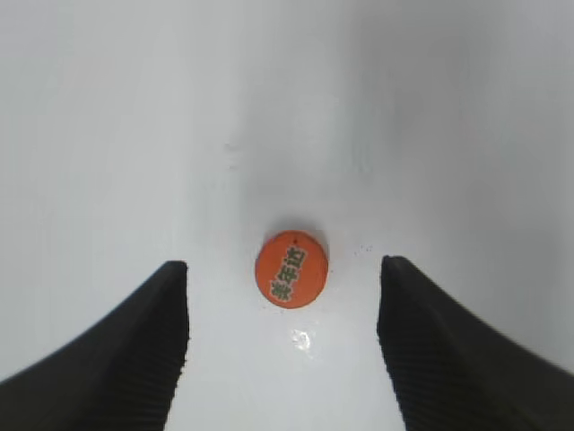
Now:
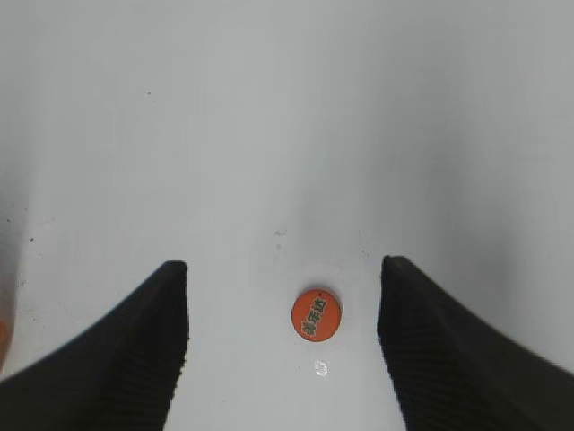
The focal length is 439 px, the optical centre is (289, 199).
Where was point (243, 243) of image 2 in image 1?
[177, 170]
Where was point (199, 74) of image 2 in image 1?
out of view
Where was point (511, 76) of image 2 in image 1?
out of view
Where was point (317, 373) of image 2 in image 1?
[297, 346]
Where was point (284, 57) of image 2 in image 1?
out of view
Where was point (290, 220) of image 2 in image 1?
[245, 131]
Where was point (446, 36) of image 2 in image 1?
out of view
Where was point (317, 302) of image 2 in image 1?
[292, 253]
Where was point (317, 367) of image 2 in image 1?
[296, 338]
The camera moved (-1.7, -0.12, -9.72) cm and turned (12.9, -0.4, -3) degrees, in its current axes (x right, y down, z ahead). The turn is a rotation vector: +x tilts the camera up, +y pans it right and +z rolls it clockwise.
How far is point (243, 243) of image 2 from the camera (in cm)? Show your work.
In image 1: (177, 170)
Lens distortion: small
Without the rotation = (177, 170) rotated by (-12.9, 0.4, 3) degrees = (178, 264)
Disparity in x = 178 - 243 = -65 px
Pixels from centre = 178 - 289 = -111 px
Depth = (focal length · move right - pixels from centre · move ahead) / disparity = (439 · (-1.7) - (-111) · (-9.72)) / (-65) = (-746.3 - 1078.92) / (-65) = -1825.22 / (-65) = 28.1 cm
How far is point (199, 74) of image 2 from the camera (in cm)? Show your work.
In image 1: out of view, so can't triangulate
Depth by eye ≈ 30.2 cm
